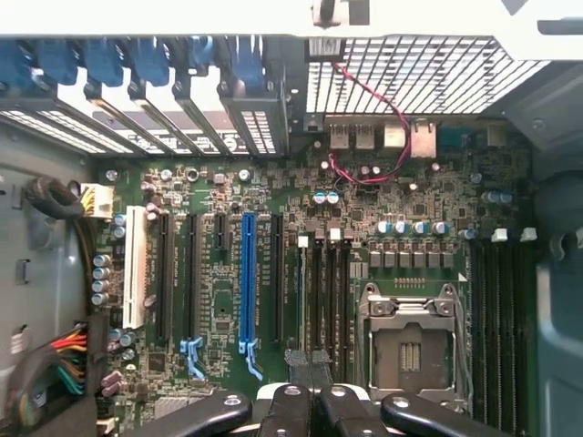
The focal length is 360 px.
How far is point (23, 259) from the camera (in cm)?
20.9
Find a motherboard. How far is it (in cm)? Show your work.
Pixel: (241, 261)
Opposite edges: (96, 279), (523, 278)
Size in the image = sqrt((523 - 96)^2 + (279 - 278)^2) = 427 px
True size: about 31.2 cm
Depth = focal length * true size / size in the image = 360 * 31.2 / 427 = 26.3 cm
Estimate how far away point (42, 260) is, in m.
0.223
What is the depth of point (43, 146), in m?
0.222
